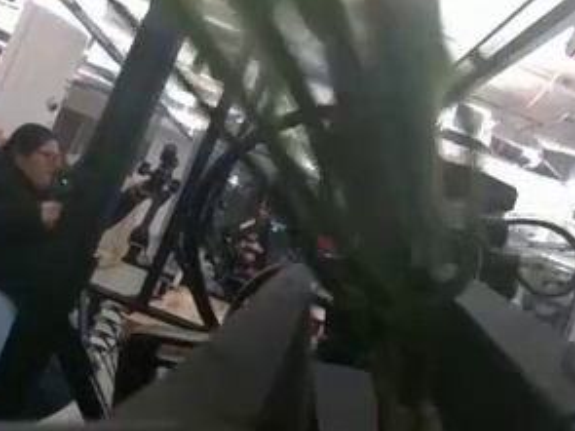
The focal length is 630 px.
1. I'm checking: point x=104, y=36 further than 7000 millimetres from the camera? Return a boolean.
false
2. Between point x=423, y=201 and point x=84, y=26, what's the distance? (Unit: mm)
About 4311 millimetres.
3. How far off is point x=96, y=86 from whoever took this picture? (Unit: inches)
Close to 156.7 inches.
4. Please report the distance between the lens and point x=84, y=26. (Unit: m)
Roughly 4.023 metres.
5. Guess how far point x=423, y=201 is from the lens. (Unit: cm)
The depth is 9.1 centimetres.
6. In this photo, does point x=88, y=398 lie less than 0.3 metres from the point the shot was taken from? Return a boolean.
false
